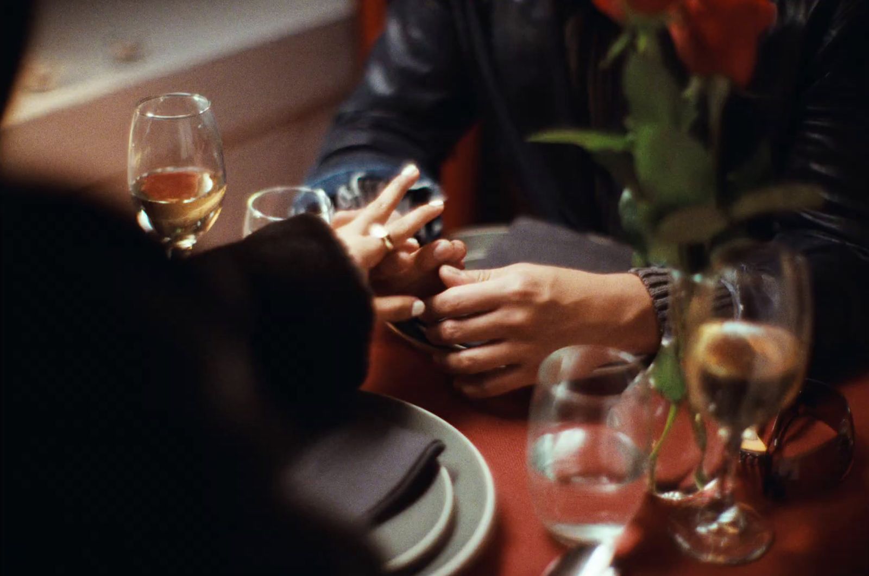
* **the clear water glass located at (589, 443) real-world length:** 4.8 inches
* **the champagne flute located at (741, 379) long side:** 7.4 inches
* **object width the folded cloth napkin located at (364, 467):** 3.8 inches
* **the champagne flute located at (741, 379) physical width:** 2.7 inches
* **the clear water glass located at (589, 443) depth value:** 31.2 inches
* **the wine glass with rosé wine located at (176, 169) grip opening:** 3.0 inches
* **the clear water glass located at (589, 443) physical width:** 2.9 inches
